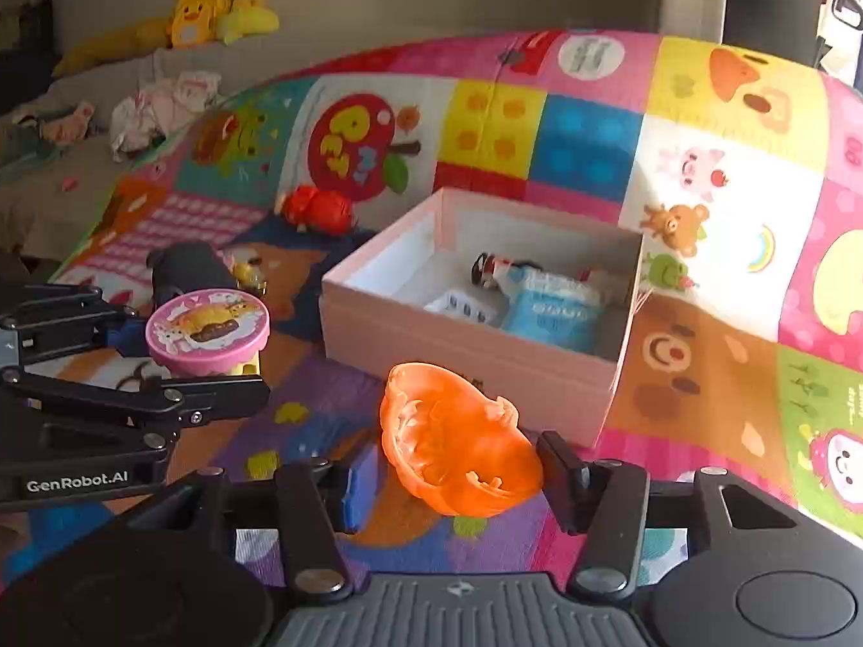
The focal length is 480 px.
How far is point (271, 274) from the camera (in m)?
0.443
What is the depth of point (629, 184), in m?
0.441
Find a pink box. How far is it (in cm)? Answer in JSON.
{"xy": [376, 323], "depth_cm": 30.4}
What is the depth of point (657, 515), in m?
0.087
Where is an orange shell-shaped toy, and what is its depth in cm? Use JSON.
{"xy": [455, 444], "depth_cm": 12.8}
